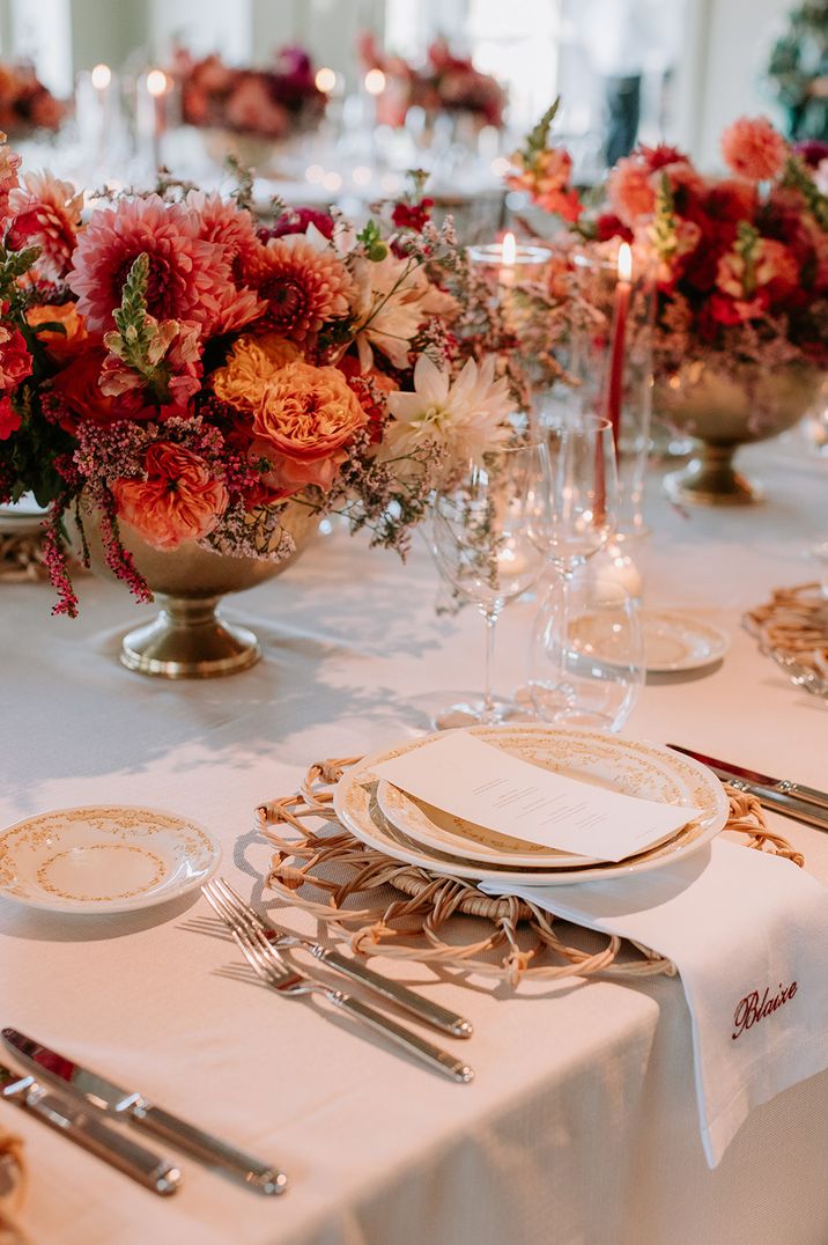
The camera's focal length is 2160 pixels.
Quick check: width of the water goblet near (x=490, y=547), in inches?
3.5 inches
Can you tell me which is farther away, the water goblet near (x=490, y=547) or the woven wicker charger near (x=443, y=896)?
The water goblet
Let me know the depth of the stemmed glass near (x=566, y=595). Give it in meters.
1.671 meters
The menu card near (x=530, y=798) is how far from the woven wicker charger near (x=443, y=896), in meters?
0.110 meters
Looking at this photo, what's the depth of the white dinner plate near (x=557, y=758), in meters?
1.484 meters
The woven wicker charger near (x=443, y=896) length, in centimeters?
32.8 centimeters
